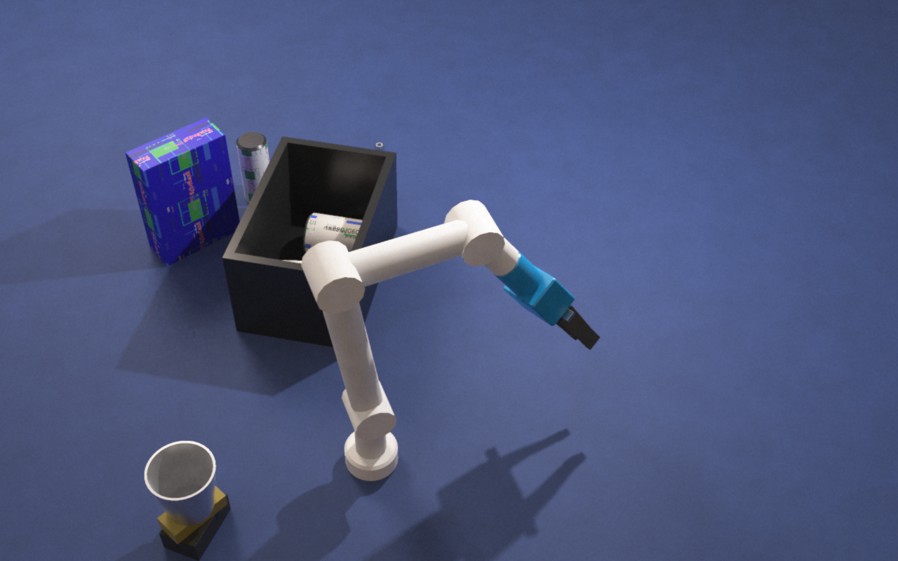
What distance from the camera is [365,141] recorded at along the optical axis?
203.6cm

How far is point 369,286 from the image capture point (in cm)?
169.7

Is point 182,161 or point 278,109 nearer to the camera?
point 182,161

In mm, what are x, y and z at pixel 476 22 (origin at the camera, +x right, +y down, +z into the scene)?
(61, -582, 2336)

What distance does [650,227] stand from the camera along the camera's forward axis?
6.176 ft

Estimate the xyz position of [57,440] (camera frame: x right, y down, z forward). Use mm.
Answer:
(-581, 237, 1536)

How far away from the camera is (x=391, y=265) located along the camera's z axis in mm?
1244

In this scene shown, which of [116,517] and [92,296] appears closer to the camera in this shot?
[116,517]

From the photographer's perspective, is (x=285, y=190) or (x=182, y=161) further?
(x=285, y=190)

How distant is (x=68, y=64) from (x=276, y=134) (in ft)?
1.70

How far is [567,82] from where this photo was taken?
218.6 centimetres

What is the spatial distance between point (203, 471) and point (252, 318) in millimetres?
332

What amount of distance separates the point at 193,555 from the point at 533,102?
116.7cm

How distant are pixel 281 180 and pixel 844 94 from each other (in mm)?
1212

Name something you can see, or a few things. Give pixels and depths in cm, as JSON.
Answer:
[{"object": "box", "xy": [184, 190], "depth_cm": 171.2}]

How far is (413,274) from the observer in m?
1.79

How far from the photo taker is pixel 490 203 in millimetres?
1919

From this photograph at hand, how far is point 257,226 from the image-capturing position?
167.0 centimetres
